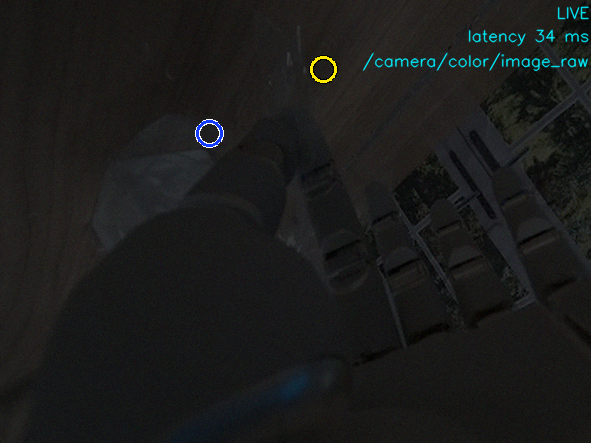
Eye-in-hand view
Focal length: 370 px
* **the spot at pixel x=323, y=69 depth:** 9.6 inches
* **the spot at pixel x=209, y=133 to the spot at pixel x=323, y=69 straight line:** 3.1 inches
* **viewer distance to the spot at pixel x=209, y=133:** 8.9 inches
